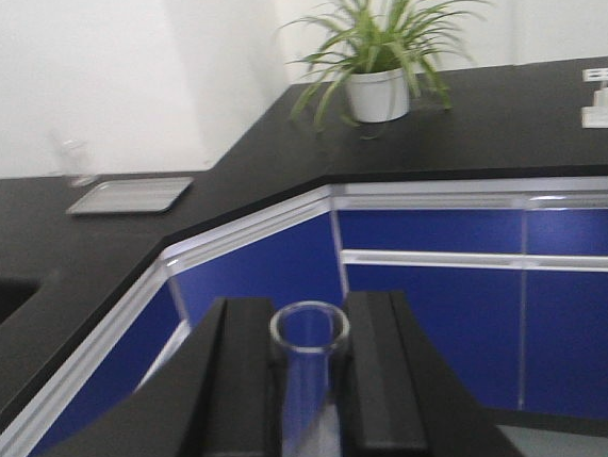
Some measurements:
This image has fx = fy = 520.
### Now determine: point (500, 121) or point (60, 240), which is farther from the camera? Use a full sentence.
Given point (500, 121) and point (60, 240), the farther one from the lens is point (500, 121).

### When you look at this photo, can you tell me which of the two, point (116, 107) or point (295, 39), is positioned farther away from the camera that took it? Use a full sentence.
Between point (295, 39) and point (116, 107), the one that lies farther from the camera is point (295, 39).

### checking depth order, point (596, 58) or point (21, 1) nearer the camera? Use a full sentence.
The nearer to the camera, of point (596, 58) and point (21, 1), is point (21, 1).

### Under 2m from the camera, point (478, 101)? (Y/N)
Y

